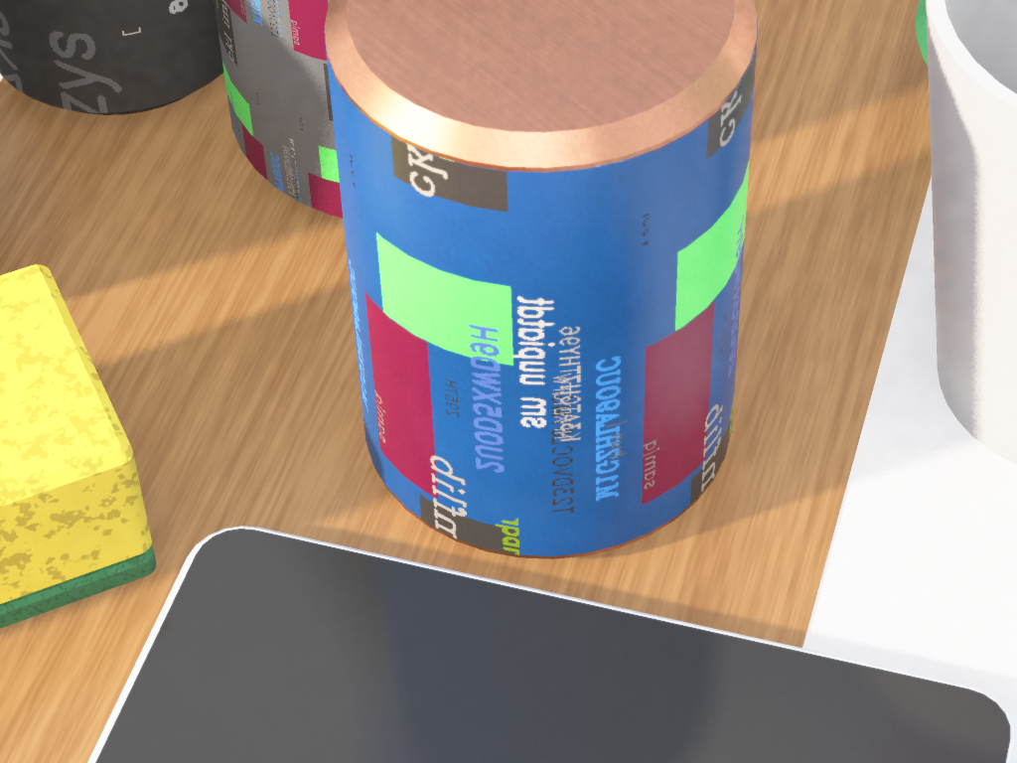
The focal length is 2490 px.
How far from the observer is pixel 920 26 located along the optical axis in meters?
0.554

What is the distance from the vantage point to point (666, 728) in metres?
0.444

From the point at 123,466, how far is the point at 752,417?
0.426 ft

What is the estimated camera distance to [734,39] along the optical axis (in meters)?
0.416

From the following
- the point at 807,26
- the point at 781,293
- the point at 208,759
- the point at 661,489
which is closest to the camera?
the point at 208,759

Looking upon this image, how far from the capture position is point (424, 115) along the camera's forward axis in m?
0.405

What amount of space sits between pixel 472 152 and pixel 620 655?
0.347 ft

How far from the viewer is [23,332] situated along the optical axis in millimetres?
475

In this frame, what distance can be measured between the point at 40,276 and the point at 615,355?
0.121m

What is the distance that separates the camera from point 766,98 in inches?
22.41

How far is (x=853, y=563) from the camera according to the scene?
1.572ft

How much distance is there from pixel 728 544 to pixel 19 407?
0.138m

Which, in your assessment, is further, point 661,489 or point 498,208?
point 661,489

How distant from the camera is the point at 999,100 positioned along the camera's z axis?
421 mm

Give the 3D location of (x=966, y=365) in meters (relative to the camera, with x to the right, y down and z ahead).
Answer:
(0.089, -0.003, 0.485)

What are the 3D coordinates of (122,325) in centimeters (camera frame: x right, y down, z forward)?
(-8.2, -1.2, 52.6)

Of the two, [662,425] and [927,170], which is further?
[927,170]
